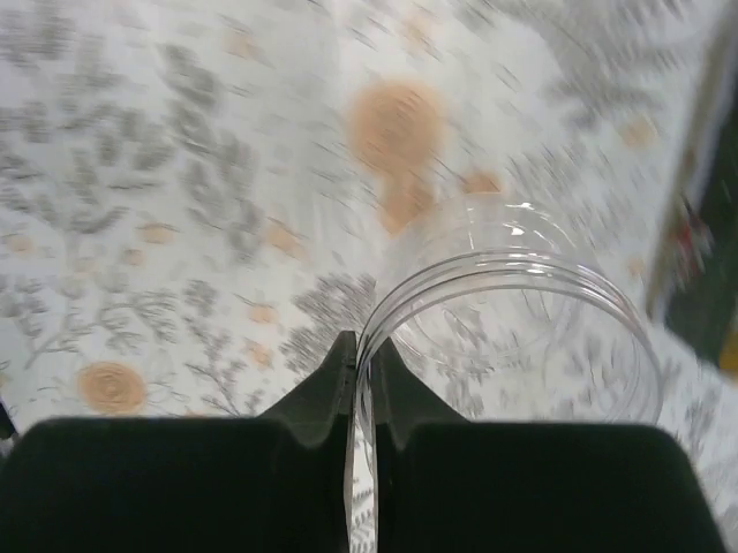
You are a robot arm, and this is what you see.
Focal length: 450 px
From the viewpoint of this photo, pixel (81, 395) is 26.8 cm away.
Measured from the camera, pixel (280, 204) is 22.6 cm away.
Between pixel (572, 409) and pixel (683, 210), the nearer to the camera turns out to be pixel (683, 210).
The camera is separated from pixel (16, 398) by 26.5 cm.
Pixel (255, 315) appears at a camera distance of 25.3 cm.
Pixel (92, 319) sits 24.6 cm from the camera.
